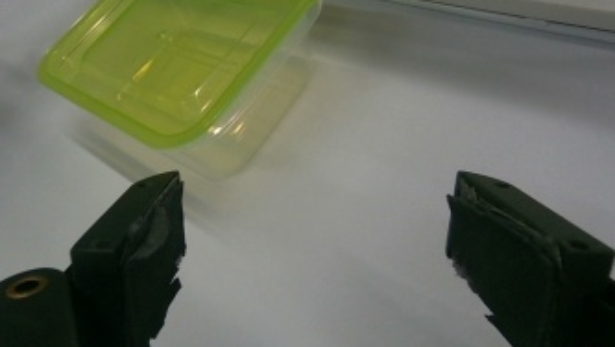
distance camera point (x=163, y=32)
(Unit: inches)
10.5 inches.
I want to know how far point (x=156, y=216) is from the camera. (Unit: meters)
0.081 meters.
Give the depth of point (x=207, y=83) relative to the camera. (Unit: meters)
0.243 meters.
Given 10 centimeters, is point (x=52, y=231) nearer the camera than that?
No.
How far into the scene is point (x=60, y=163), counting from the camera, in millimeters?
253 millimeters.
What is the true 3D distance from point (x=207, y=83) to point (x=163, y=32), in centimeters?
6.0 centimeters.
